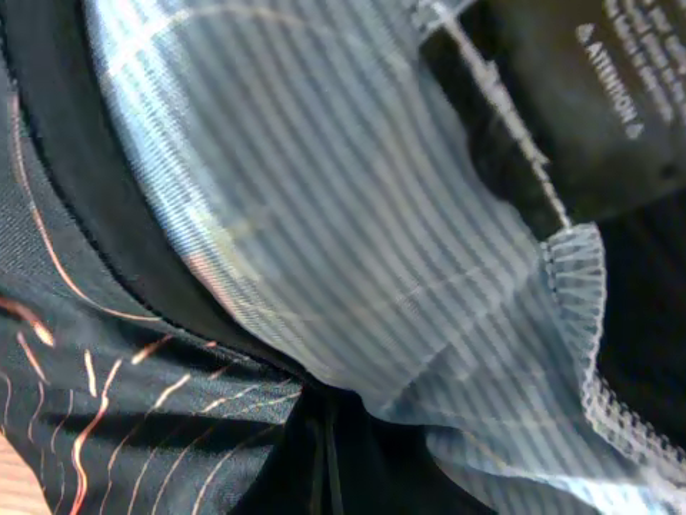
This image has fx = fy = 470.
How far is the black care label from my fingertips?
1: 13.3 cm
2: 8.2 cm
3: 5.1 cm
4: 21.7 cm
2: 8.2 cm

